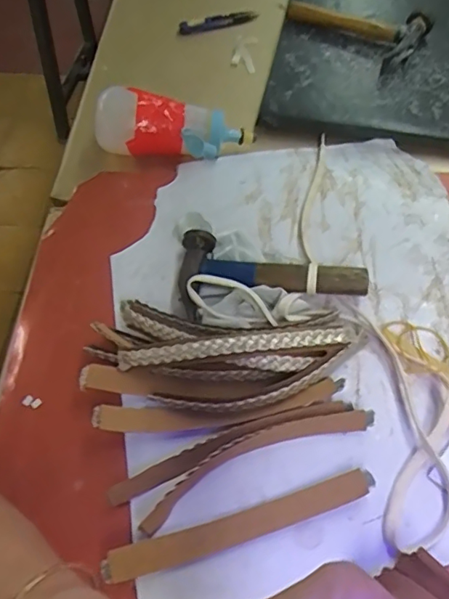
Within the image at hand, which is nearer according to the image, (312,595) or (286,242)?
(312,595)

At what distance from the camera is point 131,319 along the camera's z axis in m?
0.44

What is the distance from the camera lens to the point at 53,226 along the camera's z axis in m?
0.50

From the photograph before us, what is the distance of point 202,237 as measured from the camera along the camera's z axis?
1.519 feet

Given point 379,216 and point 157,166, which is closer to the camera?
point 379,216

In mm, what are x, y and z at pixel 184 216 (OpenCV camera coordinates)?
(-39, -80, 501)

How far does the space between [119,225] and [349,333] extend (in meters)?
0.23

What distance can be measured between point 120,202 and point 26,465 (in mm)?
246

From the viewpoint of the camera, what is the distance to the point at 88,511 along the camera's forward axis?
38.9 cm

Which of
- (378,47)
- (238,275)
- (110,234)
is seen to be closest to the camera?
(238,275)

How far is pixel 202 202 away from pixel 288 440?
0.23 meters

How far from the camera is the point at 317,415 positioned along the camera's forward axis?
0.40m

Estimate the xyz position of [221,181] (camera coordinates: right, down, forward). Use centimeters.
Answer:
(-0.3, -11.7, 51.1)

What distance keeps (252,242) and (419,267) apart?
0.484 feet

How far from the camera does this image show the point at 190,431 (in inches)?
15.97

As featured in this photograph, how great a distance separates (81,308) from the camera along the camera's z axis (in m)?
0.46

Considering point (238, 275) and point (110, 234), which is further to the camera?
point (110, 234)

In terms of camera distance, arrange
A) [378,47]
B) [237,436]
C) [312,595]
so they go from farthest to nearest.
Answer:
1. [378,47]
2. [237,436]
3. [312,595]

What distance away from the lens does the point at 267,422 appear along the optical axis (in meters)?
0.40

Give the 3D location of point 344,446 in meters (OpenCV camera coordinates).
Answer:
(0.089, 0.109, 0.402)

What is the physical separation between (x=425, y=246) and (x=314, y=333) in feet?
0.46

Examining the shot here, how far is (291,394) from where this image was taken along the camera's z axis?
16.03 inches

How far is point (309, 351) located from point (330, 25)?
1.301 ft
